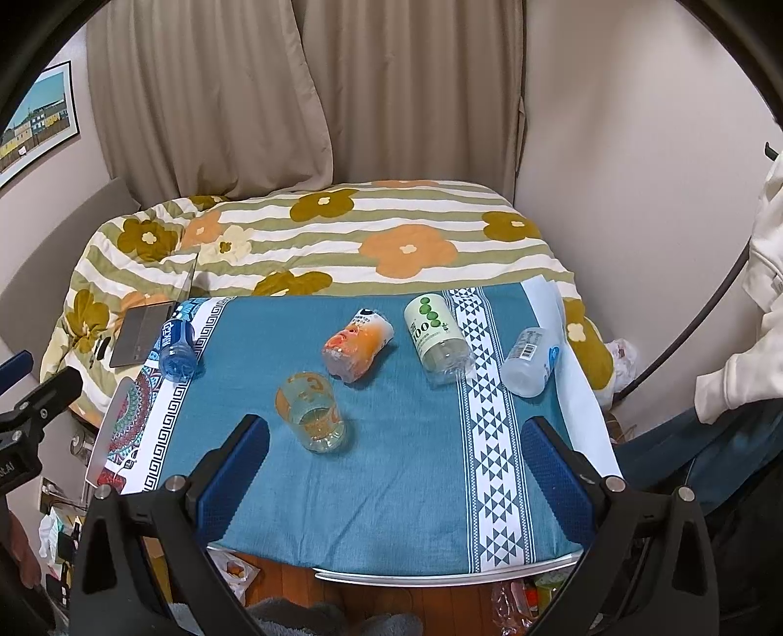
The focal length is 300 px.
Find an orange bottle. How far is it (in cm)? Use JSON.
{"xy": [357, 348], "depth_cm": 34.6}
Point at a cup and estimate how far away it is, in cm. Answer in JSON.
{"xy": [311, 411], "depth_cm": 27.4}
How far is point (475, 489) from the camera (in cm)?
27.9
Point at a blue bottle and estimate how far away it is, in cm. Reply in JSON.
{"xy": [176, 348], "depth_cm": 35.0}
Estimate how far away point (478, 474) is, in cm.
29.0
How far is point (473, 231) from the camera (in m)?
0.908
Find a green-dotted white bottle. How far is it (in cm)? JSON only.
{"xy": [436, 338], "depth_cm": 34.4}
